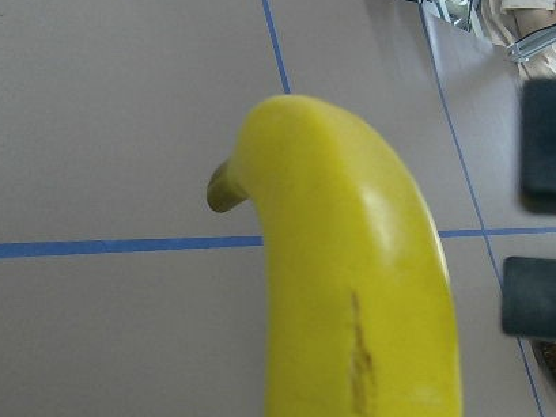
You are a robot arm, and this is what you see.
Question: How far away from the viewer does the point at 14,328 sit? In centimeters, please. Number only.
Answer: 41.1

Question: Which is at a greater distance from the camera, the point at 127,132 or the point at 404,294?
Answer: point at 127,132

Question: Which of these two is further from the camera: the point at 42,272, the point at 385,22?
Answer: point at 385,22

